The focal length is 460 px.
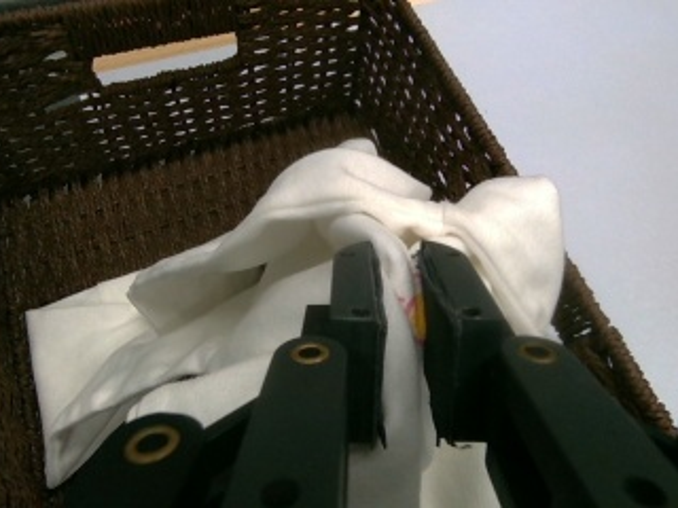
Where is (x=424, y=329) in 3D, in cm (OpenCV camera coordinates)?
(1.7, 1.5, 9.2)

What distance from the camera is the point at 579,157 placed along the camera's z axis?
37.0 centimetres

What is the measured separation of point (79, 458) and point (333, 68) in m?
0.28

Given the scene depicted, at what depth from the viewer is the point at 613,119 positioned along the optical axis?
391 mm

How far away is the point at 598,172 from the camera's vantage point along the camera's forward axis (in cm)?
36.6

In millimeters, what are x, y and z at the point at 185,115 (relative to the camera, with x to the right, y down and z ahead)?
(-99, -90, 299)

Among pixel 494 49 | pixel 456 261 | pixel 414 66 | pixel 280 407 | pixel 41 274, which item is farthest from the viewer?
pixel 494 49

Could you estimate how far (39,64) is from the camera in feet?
0.76

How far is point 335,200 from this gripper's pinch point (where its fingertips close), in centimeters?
2.7

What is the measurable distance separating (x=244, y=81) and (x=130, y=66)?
121 mm

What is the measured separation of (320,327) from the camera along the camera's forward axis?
0.269ft

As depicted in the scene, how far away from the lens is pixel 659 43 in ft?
1.44

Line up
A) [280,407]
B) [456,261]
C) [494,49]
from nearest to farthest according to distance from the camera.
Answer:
[280,407]
[456,261]
[494,49]

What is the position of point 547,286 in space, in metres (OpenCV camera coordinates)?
(0.057, 0.009, 0.123)

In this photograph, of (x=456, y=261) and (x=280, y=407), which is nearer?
(x=280, y=407)

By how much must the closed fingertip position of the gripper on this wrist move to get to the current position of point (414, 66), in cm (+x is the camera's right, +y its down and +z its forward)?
(3.0, -11.2, 14.2)

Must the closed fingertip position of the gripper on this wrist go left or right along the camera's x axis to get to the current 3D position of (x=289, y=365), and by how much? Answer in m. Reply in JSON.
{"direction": "left", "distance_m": 0.020}

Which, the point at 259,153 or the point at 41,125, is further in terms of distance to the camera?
the point at 259,153

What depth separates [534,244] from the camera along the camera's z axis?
120mm

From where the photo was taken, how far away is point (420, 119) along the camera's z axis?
0.869 ft

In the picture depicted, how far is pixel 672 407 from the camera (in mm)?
295

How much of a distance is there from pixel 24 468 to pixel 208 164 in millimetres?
204

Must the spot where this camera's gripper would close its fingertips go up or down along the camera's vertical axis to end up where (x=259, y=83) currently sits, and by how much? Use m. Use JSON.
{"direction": "up", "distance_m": 0.119}

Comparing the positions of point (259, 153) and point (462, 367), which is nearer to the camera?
point (462, 367)

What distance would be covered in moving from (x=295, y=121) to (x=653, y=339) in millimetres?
297

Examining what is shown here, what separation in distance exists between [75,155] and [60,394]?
14.5cm

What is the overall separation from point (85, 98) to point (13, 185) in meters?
0.08
